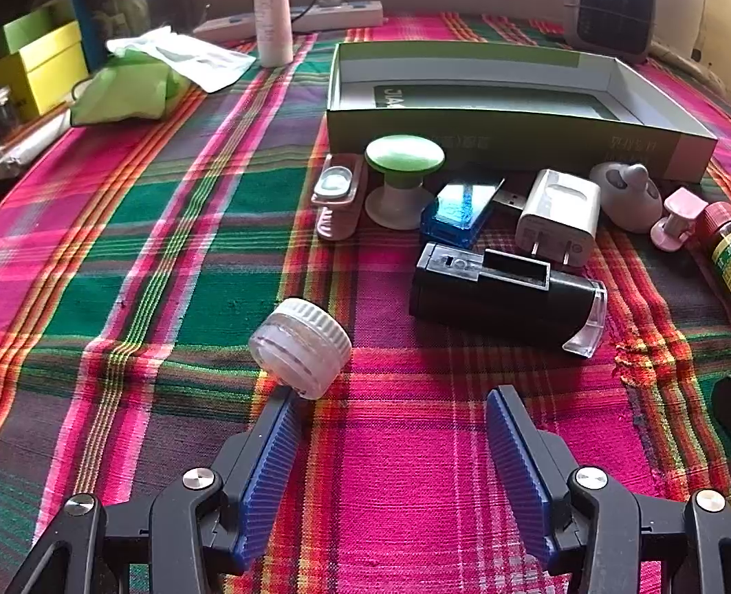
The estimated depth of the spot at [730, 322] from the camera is 136 millimetres.
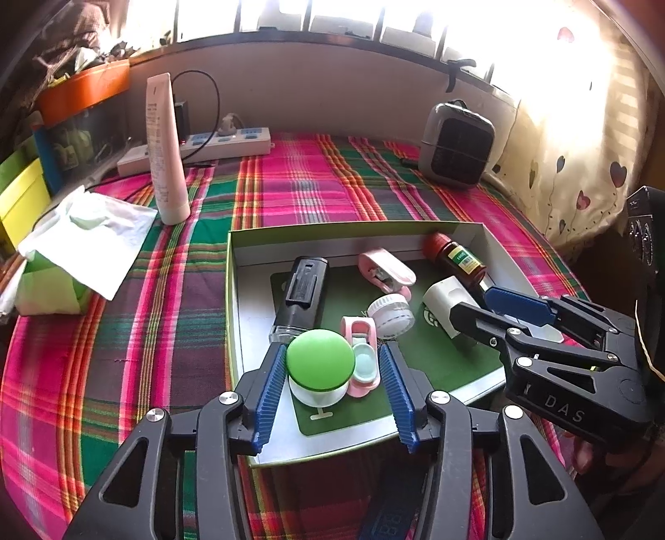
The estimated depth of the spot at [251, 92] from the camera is 385 millimetres.
